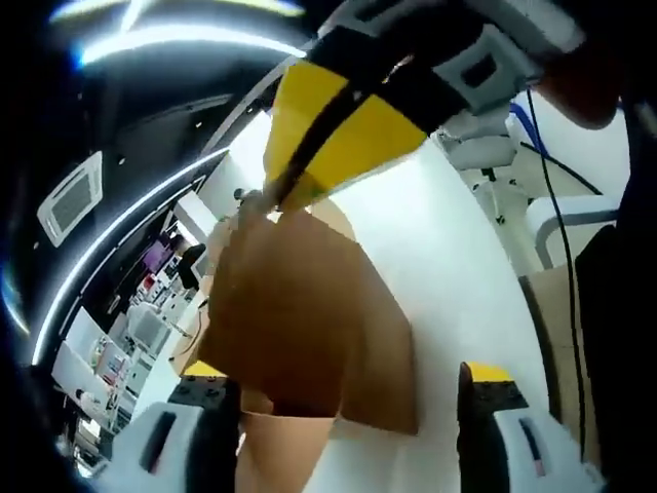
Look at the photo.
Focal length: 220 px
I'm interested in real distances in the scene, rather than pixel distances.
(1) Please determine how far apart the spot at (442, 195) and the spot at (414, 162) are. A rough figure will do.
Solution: 216 mm
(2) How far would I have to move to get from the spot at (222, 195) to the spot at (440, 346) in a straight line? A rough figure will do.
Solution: 6153 mm
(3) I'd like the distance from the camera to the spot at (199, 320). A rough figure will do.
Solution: 211 mm
